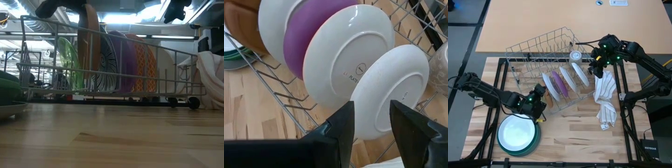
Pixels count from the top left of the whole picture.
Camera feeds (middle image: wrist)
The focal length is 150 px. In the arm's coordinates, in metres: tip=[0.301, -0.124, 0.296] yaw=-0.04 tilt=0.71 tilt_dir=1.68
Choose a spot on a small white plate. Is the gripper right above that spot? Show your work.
Small white plate: pixel (390, 88)
Going straight down, the gripper lands at: (374, 124)
Gap right in the picture ≈ 0.025 m
Gap up in the picture ≈ 0.047 m
Picture right, in the arm's axes = (cos(yaw), sin(yaw)) = (cos(-0.04), sin(-0.04)) = (0.999, -0.040)
Picture up, in the arm's axes = (-sin(yaw), cos(yaw)) = (0.040, 0.999)
Move = gap right · picture right + gap up · picture up = 0.025 · (0.999, -0.040) + 0.047 · (0.040, 0.999) = (0.027, 0.046) m
Goal = tip + move = (0.301, -0.124) + (0.027, 0.046) = (0.328, -0.078) m
Distance to move = √(0.027² + 0.046²) = 0.053 m
Lined up (within 0.02 m)? 0.053 ≥ 0.02, so no
